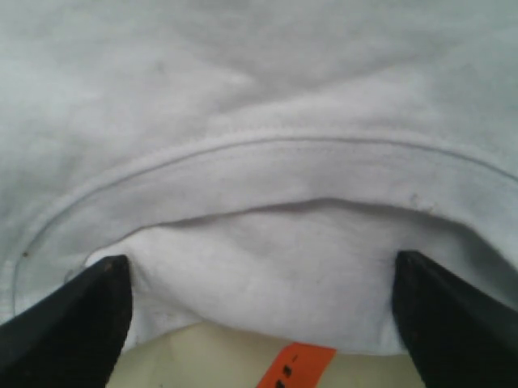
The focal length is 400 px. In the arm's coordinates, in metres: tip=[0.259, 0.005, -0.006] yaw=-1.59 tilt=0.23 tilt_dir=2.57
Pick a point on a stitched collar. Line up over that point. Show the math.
Stitched collar: pixel (267, 174)
Where the gripper would land: (264, 274)
Error right in the image: about -0.001 m
Error up in the image: about 0.035 m
Image right, in the arm's axes = (cos(yaw), sin(yaw)) = (cos(-1.59), sin(-1.59)) = (-0.019, -1.000)
Image up, in the arm's axes = (-sin(yaw), cos(yaw)) = (1.000, -0.019)
Move = error right * image right + error up * image up = -0.001 * (-0.019, -1.000) + 0.035 * (1.000, -0.019) = (0.035, 0.000) m
New position = tip + move = (0.259, 0.005) + (0.035, 0.000) = (0.294, 0.005) m
Distance to move = sqrt(0.035^2 + 0.000^2) = 0.035 m
Lined up before moving (within 0.02 m)? 0.035 >= 0.02, so no
